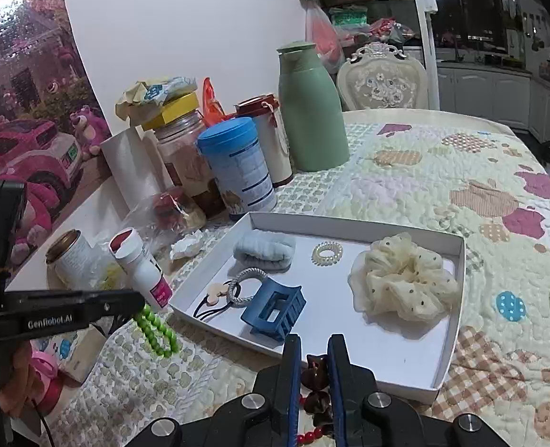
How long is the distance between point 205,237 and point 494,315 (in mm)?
462

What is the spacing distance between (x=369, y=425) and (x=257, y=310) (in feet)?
0.854

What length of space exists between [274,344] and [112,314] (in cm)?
17.6

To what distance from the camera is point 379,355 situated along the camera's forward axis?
0.252 meters

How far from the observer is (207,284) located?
41.9 cm

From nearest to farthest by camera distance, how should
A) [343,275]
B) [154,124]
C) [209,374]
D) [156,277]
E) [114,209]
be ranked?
[209,374] < [343,275] < [156,277] < [154,124] < [114,209]

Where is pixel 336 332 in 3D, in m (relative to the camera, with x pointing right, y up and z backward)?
(0.064, -0.115, -0.290)

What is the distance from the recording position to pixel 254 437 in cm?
5.9

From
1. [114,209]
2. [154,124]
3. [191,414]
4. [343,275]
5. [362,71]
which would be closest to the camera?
[191,414]

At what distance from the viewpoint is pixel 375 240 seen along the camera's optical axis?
0.386 m

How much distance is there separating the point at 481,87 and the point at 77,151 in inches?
136.50

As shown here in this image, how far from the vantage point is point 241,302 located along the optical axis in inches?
14.15

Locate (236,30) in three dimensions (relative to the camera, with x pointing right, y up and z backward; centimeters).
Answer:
(-15.0, 67.2, -85.0)

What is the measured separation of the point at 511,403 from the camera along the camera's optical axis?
0.159 m

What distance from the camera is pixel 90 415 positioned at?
0.899ft

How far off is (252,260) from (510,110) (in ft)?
11.441

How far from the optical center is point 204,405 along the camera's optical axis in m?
0.261

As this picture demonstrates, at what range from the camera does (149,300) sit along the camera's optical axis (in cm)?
38.7

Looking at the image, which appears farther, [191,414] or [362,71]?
[362,71]

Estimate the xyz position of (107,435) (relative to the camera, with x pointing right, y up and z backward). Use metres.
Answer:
(-0.221, -0.245, -0.247)

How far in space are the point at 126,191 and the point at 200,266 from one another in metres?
0.261

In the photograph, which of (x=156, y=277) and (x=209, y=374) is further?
(x=156, y=277)

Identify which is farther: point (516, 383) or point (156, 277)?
point (156, 277)
